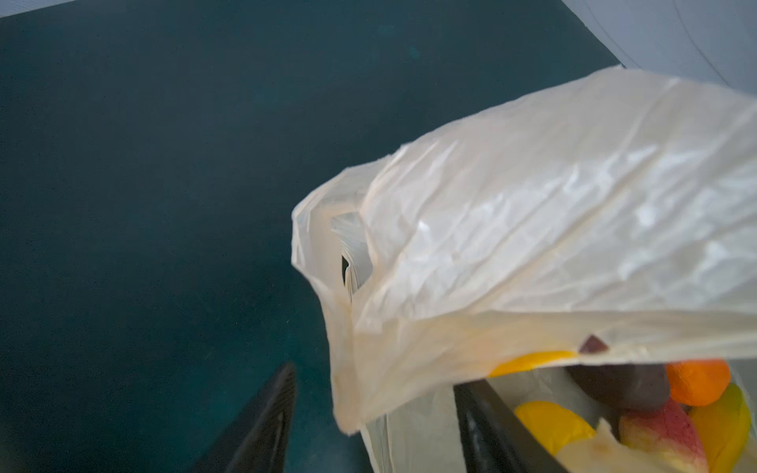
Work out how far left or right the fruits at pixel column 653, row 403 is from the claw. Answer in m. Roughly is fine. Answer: Right by 0.20 m.
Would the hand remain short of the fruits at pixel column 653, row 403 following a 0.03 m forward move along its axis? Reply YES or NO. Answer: YES.
